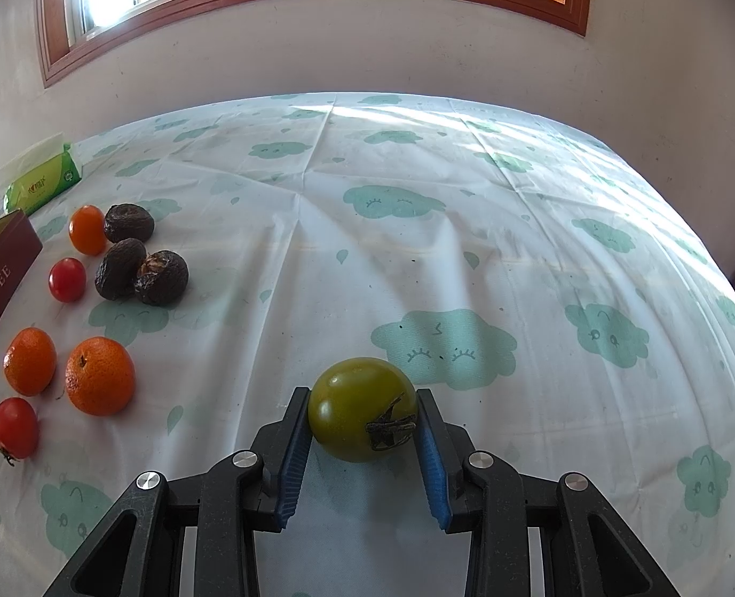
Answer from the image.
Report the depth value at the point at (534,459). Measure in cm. 11.0 cm
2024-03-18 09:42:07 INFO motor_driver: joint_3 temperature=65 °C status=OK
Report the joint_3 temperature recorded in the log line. 65 °C
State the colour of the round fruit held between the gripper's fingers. The fruit in the gripper is green.
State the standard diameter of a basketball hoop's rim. A standard basketball rim is 18 inches, or about 46 centimetres, in diameter.
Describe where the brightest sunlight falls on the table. Along the far right edge
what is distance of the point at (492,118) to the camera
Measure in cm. 41.6 cm
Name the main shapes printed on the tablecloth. Clouds, some with faces
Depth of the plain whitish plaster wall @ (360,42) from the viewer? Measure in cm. 56.2 cm
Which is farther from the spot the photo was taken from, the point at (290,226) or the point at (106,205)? The point at (106,205)
